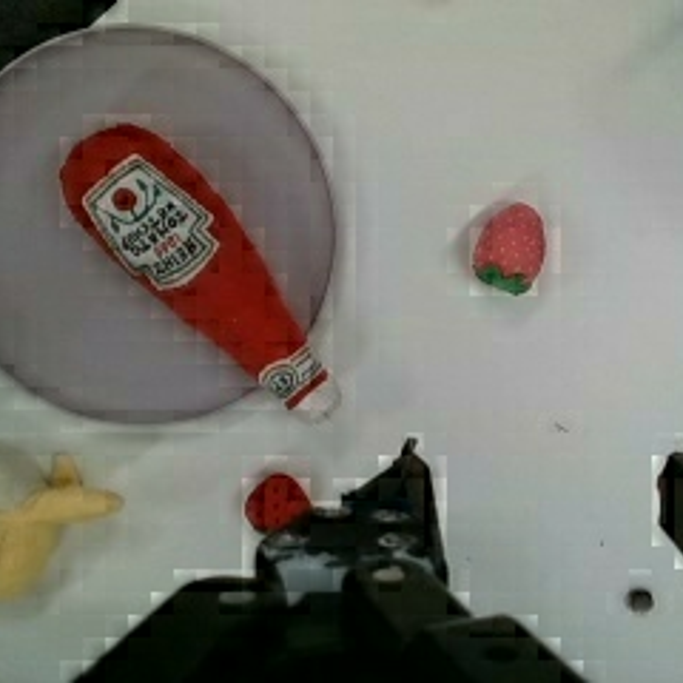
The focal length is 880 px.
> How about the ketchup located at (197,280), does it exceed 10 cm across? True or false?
false
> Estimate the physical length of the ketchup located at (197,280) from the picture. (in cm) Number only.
19.1
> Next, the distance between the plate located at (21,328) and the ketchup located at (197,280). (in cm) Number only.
12.6
